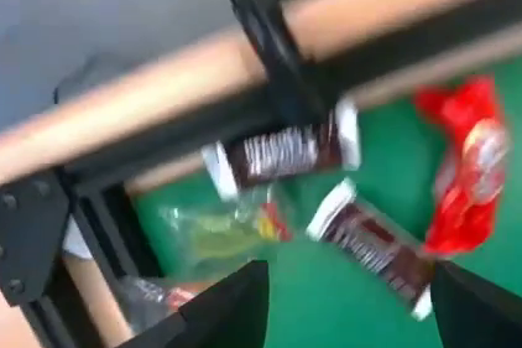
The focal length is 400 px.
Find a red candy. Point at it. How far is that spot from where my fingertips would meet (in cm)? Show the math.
Where the fingertips would meet: at (356, 282), depth: about 11.0 cm
Red candy: at (463, 109), depth: about 16.5 cm
Ahead = object depth - fingertip depth = 16.5 - 11.0 = 5.5 cm
Right of the fingertips: about 4.9 cm
Down from the fingertips: about -6.1 cm
Straight-line distance = sqrt(ahead^2 + right^2 + down^2) = sqrt(5.5^2 + 4.9^2 + (-6.1)^2) = 9.6 cm
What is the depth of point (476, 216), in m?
0.179
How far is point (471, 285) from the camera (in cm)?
8.8
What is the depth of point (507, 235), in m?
0.195
